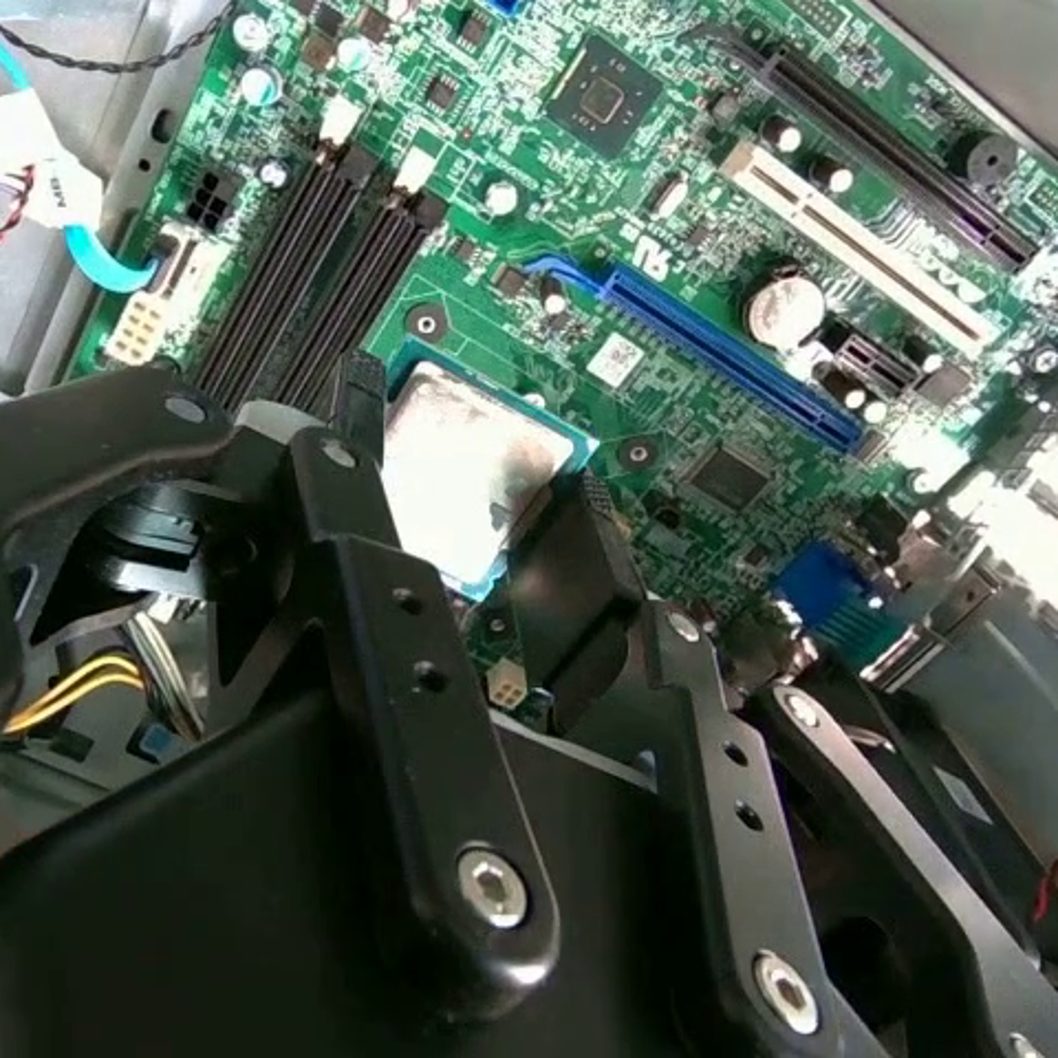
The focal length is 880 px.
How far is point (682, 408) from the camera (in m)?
0.25
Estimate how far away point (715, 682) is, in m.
0.11
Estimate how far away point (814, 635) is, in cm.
26.3
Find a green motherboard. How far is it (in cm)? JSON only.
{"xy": [583, 131], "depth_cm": 21.5}
